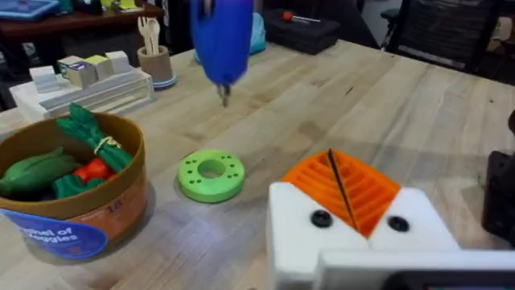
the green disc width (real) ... 8.5 centimetres
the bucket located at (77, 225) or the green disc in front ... the bucket
